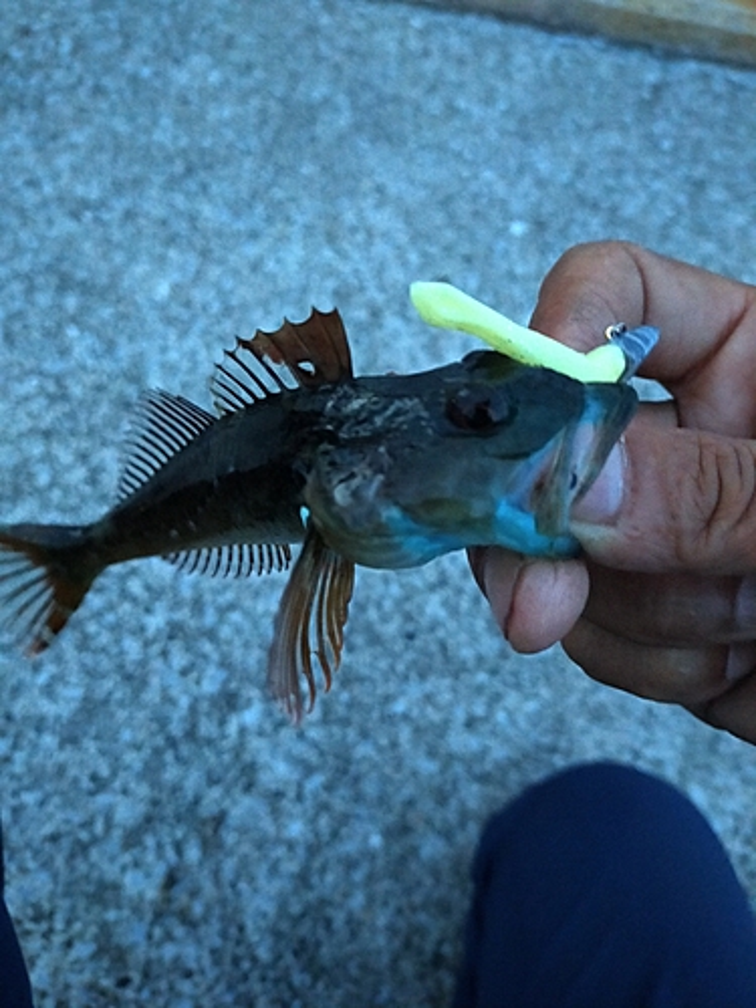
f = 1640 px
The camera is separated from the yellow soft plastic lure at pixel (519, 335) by 26.4 cm.
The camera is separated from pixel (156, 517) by 29.3 cm.
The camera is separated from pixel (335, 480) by 25.6 cm.
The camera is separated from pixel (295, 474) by 26.6 cm.
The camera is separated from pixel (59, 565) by 31.0 cm.
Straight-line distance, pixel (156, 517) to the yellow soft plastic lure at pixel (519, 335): 7.5 cm.
